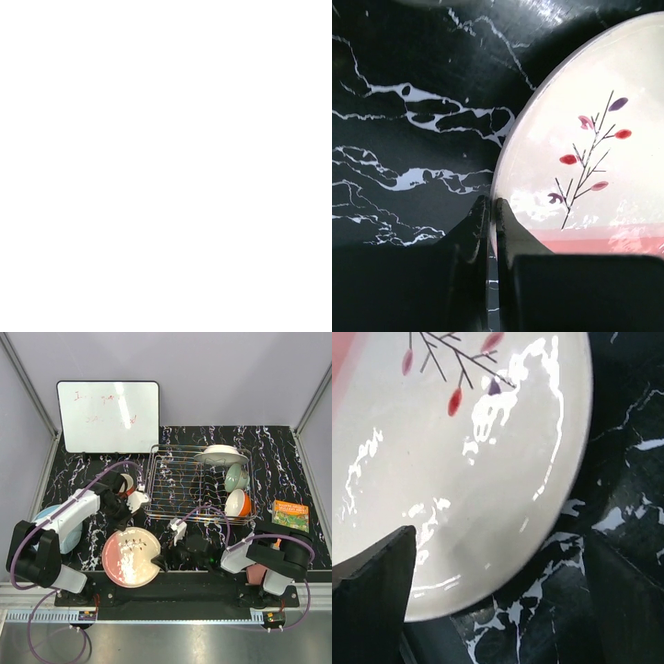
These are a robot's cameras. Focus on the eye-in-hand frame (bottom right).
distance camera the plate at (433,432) 17.5 centimetres
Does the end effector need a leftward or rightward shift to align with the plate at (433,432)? left
